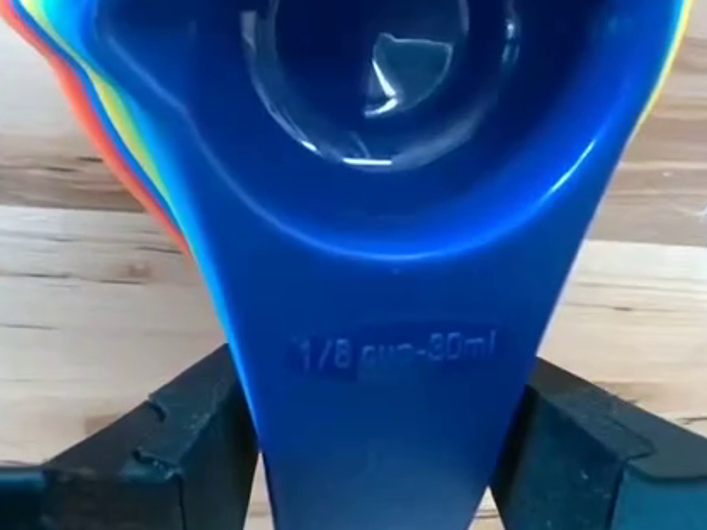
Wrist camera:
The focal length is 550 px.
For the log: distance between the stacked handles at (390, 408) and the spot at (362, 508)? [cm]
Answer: Just about 2.2 cm.
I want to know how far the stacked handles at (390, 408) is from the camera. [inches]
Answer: That's 3.0 in.
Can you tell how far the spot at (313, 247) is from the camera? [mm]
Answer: Estimated at 63 mm.
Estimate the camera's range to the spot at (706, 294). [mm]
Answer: It's roughly 166 mm from the lens.
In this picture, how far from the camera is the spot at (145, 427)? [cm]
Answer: Approximately 6.4 cm.
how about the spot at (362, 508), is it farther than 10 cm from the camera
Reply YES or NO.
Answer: NO
